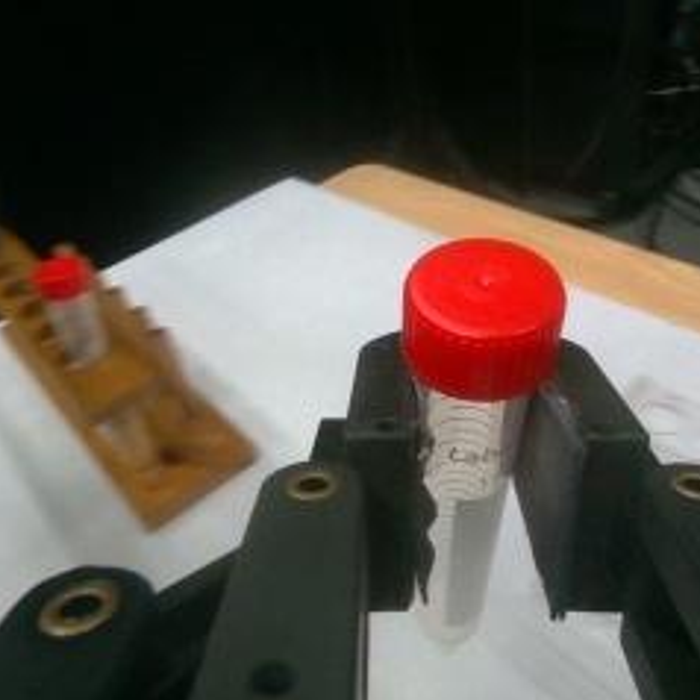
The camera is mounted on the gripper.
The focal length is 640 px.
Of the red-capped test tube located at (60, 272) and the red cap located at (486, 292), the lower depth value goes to the red cap.
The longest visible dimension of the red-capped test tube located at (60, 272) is 4.9 cm.
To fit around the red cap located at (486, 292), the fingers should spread 1.7 cm.
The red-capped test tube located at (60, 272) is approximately 2.1 cm in width.
